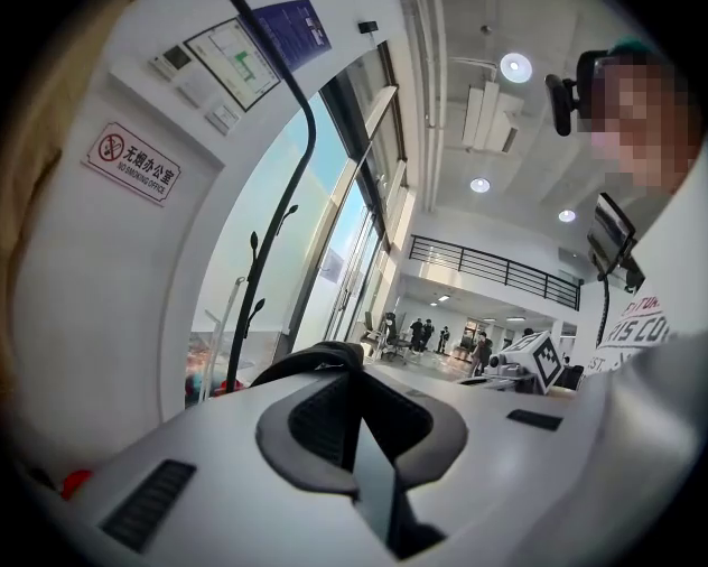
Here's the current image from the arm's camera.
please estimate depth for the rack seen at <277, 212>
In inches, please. 15.7 inches
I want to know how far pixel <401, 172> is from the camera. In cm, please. 347.9 centimetres
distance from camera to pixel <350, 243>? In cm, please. 213.3 centimetres
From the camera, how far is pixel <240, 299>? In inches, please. 37.5 inches
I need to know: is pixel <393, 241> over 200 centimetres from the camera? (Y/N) Y
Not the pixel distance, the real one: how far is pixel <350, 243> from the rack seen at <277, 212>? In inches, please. 69.7 inches
